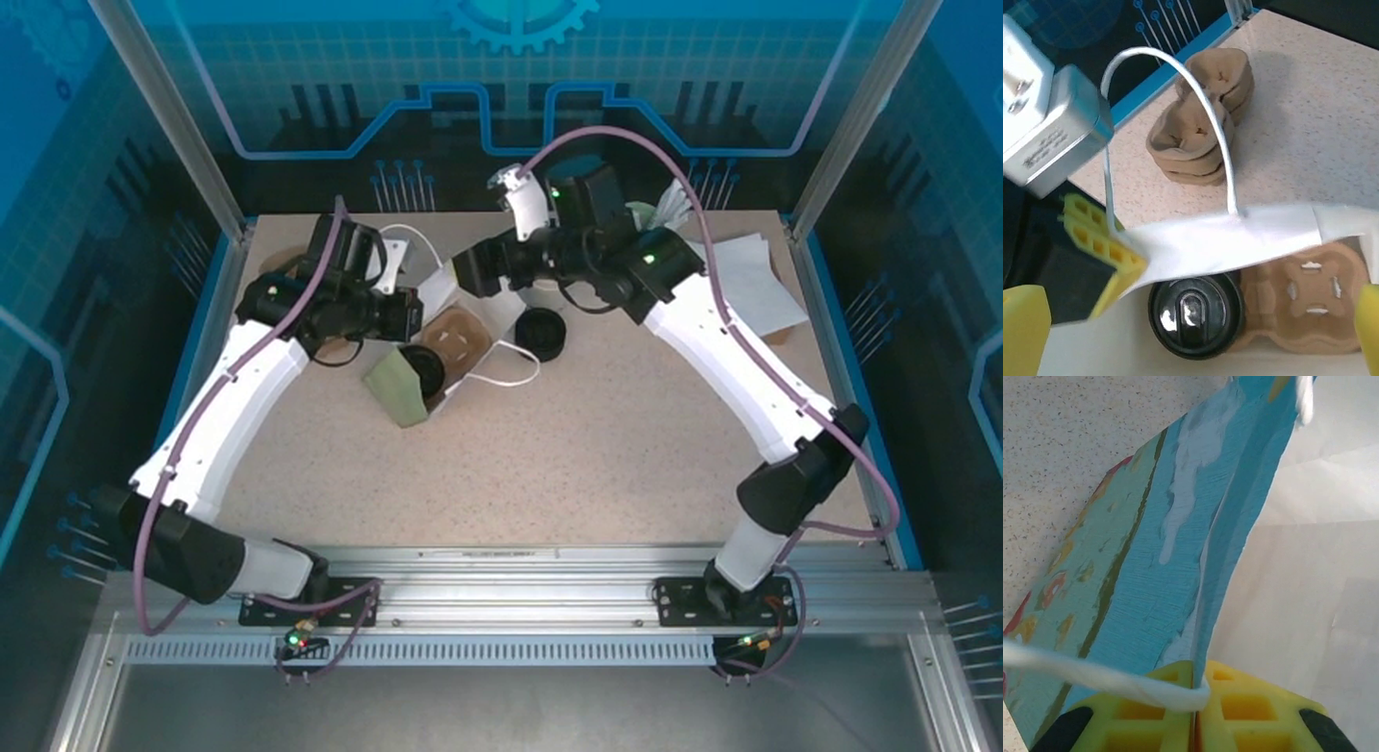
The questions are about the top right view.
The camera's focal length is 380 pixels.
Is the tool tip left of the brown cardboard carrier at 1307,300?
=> yes
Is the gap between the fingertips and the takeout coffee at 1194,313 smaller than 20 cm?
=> no
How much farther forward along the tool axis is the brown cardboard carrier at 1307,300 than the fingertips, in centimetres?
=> 22.1
